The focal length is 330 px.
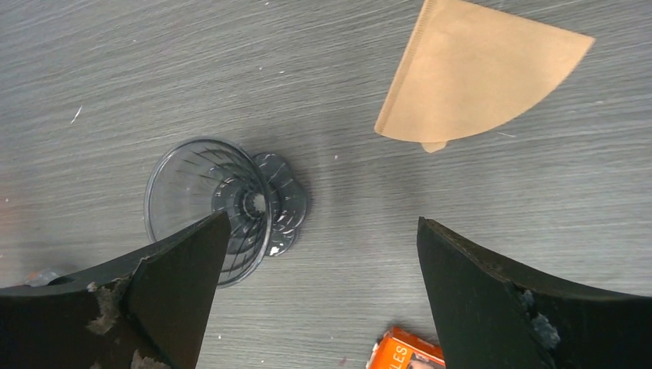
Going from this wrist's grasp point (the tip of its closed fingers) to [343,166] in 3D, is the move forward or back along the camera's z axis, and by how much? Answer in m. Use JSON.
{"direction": "forward", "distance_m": 0.132}

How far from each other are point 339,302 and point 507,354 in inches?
8.75

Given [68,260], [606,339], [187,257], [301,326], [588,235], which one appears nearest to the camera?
[606,339]

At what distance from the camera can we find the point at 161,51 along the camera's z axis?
1.093 feet

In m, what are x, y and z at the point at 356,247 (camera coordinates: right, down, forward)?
(0.024, 0.053, 0.280)

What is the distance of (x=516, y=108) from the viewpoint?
0.239 meters

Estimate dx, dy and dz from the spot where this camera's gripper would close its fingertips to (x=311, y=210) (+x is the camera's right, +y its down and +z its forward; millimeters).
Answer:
(-12, 5, 142)

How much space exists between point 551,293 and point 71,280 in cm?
10.3

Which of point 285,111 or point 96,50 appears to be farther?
point 96,50

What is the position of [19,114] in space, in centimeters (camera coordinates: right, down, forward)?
(-37.5, -8.7, 40.0)

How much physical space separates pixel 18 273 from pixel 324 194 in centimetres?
41.7

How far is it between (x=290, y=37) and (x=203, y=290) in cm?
24.0

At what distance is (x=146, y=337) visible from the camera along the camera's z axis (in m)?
0.084

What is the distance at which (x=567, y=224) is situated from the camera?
0.233 metres

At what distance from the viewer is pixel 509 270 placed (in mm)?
86

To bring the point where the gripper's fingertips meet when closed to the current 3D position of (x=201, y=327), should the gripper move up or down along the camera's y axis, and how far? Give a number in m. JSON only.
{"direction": "down", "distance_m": 0.035}

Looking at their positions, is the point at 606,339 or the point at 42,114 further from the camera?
the point at 42,114

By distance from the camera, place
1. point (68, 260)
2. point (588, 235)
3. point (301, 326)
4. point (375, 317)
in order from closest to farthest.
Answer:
1. point (588, 235)
2. point (375, 317)
3. point (301, 326)
4. point (68, 260)

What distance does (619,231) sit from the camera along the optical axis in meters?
0.224

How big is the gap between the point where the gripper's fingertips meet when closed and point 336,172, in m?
0.137

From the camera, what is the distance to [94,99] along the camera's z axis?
14.30 inches

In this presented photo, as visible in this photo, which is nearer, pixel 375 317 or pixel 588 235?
pixel 588 235

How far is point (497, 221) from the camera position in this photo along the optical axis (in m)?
0.247

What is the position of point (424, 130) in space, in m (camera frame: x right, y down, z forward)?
(0.075, -0.043, 0.259)

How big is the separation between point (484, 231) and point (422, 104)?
10.8 cm

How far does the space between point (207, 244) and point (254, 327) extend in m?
0.219

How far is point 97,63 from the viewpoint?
1.181ft
